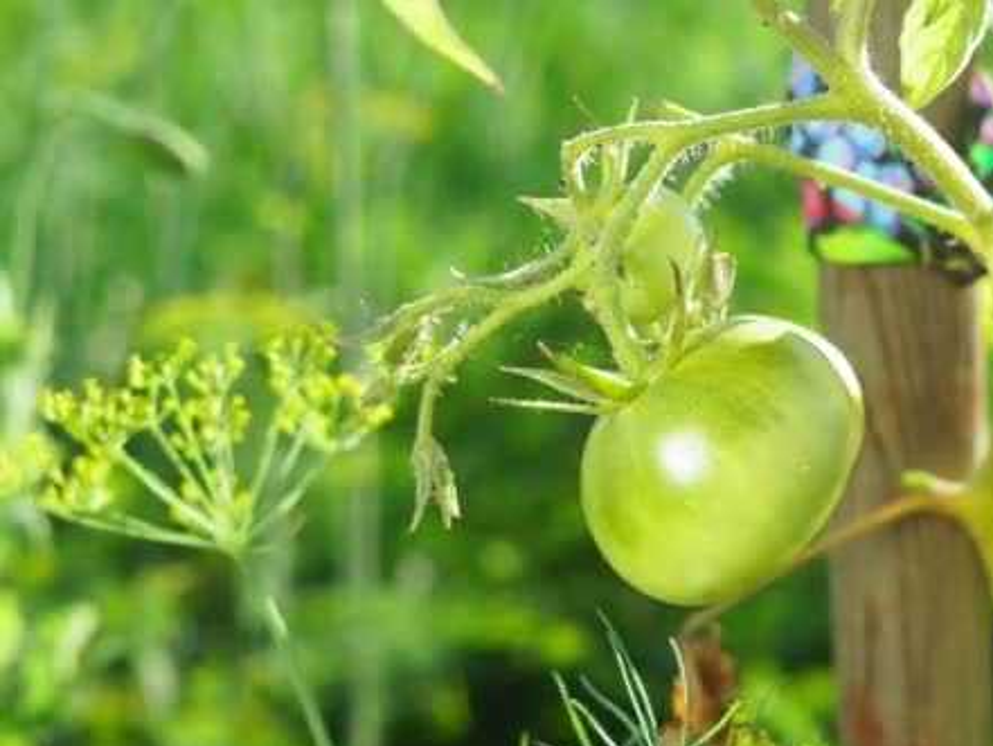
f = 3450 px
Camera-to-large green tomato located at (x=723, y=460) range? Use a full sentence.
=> The large green tomato located at (x=723, y=460) lies at roughly 683 millimetres from the camera.
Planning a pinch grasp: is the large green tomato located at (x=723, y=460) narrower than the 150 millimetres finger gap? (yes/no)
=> yes
